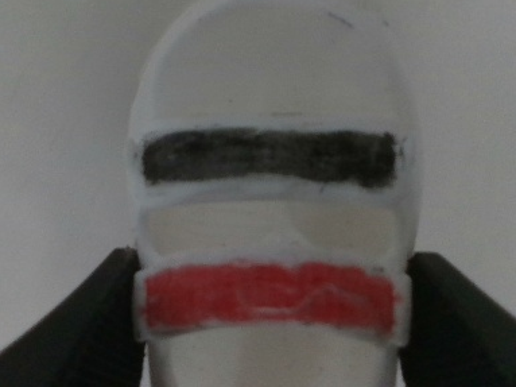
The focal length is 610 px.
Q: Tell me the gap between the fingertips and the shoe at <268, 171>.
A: 36 mm
